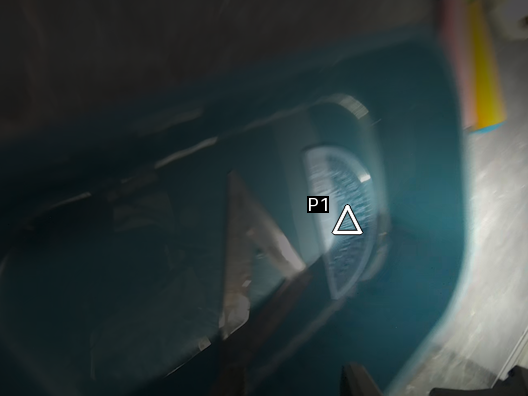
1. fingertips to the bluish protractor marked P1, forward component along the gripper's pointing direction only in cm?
around 11.6 centimeters
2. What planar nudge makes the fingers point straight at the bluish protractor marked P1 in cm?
4.3 centimeters right, 0.1 centimeters up
